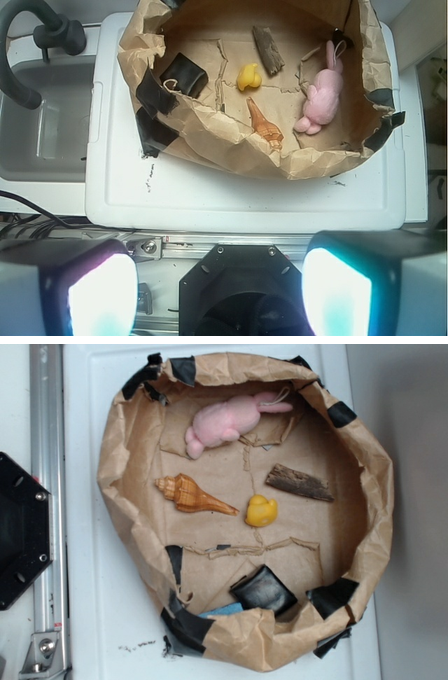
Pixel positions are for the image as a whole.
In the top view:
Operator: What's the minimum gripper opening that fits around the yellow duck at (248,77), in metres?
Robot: 0.03 metres, roughly.
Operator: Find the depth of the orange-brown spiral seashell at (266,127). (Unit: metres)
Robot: About 0.28 metres.
